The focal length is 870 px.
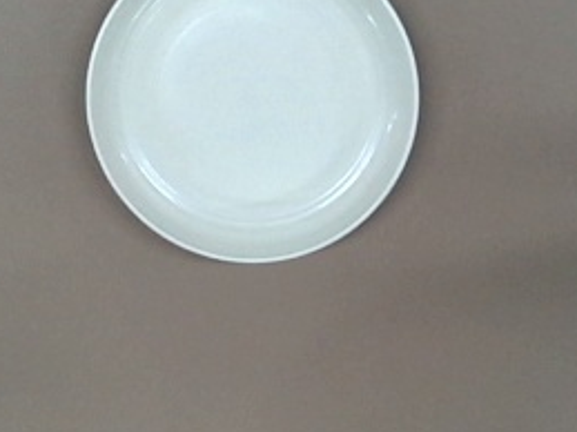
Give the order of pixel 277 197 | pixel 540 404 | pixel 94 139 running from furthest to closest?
pixel 540 404, pixel 277 197, pixel 94 139

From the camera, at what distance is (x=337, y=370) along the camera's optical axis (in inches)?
23.15

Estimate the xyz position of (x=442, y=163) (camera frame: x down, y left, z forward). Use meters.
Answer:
(-0.033, -0.097, 0.549)

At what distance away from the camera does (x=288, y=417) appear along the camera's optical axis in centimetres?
59.7

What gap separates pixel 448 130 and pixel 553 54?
7.8 cm

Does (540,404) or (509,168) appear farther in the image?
(540,404)

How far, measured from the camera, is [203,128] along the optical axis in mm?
534

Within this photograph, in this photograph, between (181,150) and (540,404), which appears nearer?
(181,150)

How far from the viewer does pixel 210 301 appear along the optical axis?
572 millimetres

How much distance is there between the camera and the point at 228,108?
1.743 feet

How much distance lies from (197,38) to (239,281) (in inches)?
6.29

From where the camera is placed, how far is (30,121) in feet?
1.75

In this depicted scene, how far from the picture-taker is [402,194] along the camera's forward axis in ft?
1.82

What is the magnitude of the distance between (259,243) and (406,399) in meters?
0.15

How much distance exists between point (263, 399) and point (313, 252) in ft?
0.36

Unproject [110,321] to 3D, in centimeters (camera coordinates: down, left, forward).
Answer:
(7.1, 11.9, 57.4)

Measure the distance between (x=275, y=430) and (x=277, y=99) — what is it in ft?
0.76

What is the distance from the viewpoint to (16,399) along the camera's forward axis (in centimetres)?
58.9

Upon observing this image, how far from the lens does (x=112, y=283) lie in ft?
1.86

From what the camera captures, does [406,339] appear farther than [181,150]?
Yes

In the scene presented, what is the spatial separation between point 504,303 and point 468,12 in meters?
0.19

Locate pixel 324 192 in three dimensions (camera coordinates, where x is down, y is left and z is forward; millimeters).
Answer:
(-15, -22, 546)

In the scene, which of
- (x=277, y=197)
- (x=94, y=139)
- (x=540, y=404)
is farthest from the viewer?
(x=540, y=404)
